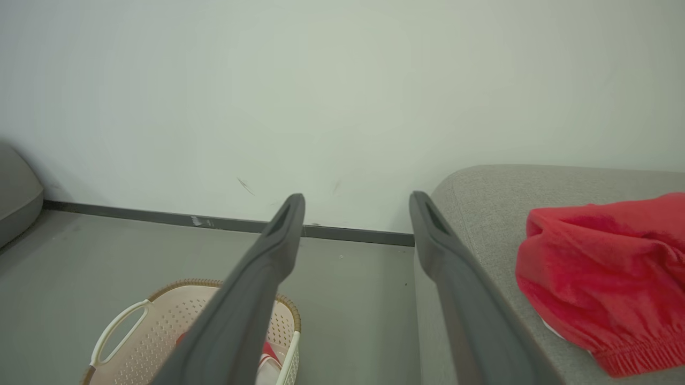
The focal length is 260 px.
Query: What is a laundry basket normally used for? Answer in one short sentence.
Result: It is used for holding and carrying clothes.
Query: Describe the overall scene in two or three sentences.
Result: A room with a plain pale wall and a grey floor is seen between two dark gripper fingers. On the right, a bright red piece of fabric lies on a grey upholstered surface, and a cream basket holding some red and white material stands on the floor at the lower left. Part of another grey, rounded object shows at the left edge.
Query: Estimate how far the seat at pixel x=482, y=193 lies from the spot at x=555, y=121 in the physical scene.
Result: 280 mm
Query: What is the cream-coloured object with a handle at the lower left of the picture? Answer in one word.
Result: Basket
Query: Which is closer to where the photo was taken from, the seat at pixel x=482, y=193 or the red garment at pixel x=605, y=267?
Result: the red garment
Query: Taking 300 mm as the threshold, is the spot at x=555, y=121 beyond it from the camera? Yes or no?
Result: yes
